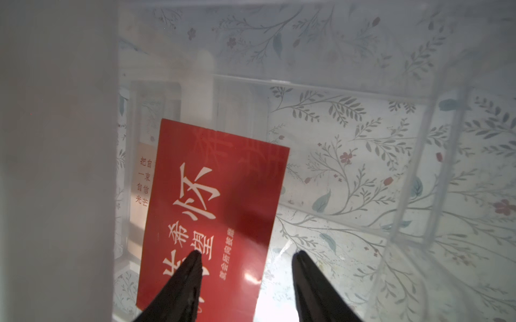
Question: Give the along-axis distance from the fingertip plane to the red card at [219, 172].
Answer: 2.9 cm.

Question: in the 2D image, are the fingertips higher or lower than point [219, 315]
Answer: Higher.

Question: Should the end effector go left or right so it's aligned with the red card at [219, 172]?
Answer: Left.

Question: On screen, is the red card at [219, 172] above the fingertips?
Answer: Yes.

